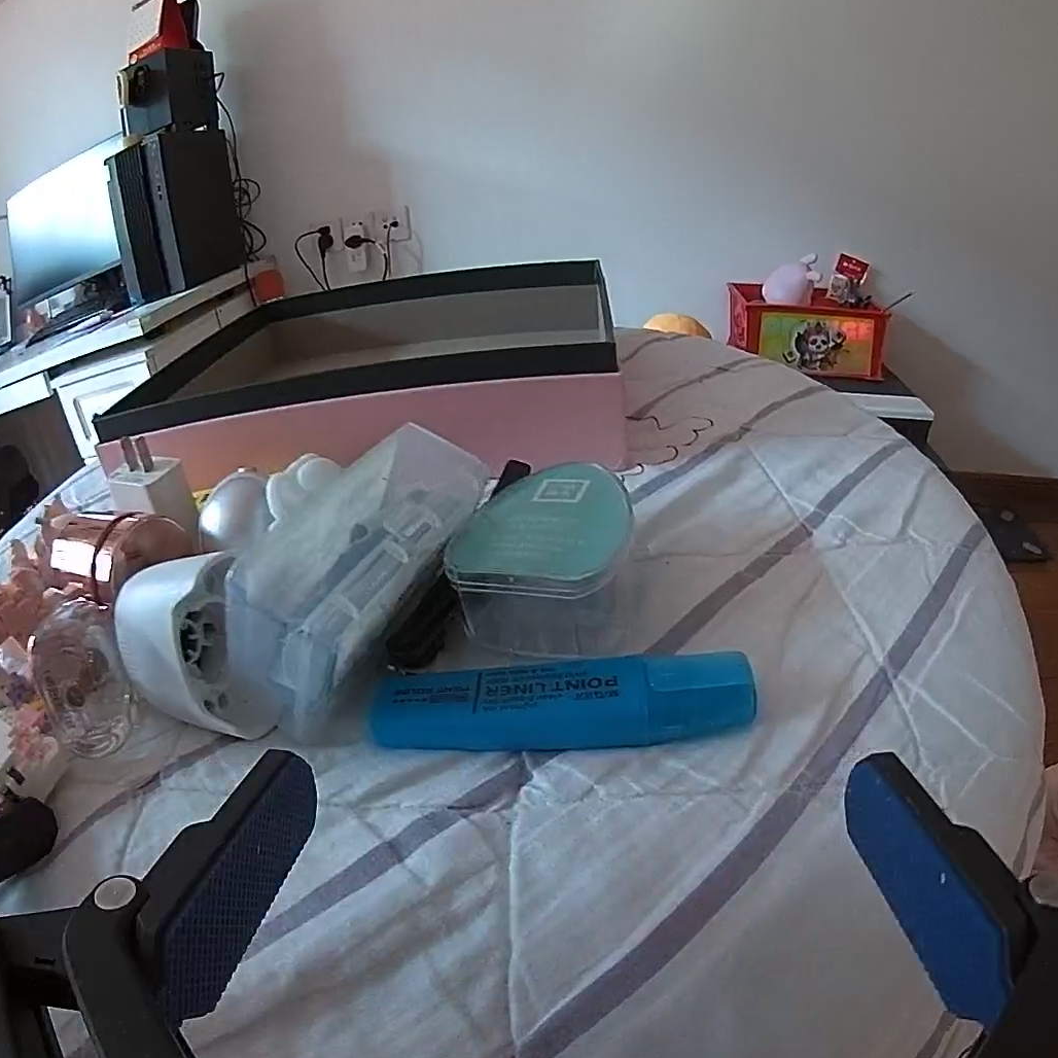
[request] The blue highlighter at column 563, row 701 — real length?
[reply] about 0.10 meters
